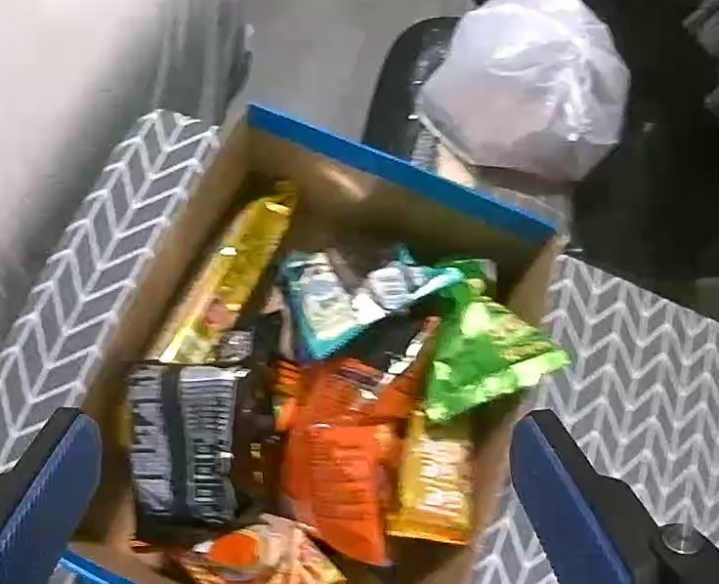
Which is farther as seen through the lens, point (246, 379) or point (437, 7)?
point (437, 7)

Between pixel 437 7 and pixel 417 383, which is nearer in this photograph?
pixel 417 383

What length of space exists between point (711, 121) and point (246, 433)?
675mm

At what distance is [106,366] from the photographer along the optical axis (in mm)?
308

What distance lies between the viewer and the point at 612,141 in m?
0.705

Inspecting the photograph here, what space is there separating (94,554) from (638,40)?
0.944m

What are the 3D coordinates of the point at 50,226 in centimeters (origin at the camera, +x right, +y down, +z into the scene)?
(-43.0, -8.8, 75.4)

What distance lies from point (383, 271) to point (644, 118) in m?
0.721

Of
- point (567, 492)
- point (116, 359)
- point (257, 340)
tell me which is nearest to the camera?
point (567, 492)

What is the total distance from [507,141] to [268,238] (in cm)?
37.7

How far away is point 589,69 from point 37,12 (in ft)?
2.753

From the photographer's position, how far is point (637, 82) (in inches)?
32.83

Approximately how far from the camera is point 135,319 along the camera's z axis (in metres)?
0.328

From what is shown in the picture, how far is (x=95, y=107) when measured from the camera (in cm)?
79.8

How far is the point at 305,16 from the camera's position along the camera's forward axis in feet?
4.768

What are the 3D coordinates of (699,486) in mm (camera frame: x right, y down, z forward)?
(297, 171, 440)

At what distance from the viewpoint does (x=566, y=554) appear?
9.9 centimetres

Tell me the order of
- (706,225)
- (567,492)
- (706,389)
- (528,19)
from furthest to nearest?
(528,19) → (706,225) → (706,389) → (567,492)

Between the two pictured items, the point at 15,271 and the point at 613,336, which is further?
the point at 15,271

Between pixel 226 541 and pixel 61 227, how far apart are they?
2.076 ft

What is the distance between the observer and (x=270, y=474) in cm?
33.8

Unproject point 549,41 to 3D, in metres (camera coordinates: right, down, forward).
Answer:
(0.234, -0.294, 0.648)

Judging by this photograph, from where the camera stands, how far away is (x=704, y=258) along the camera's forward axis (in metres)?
0.573
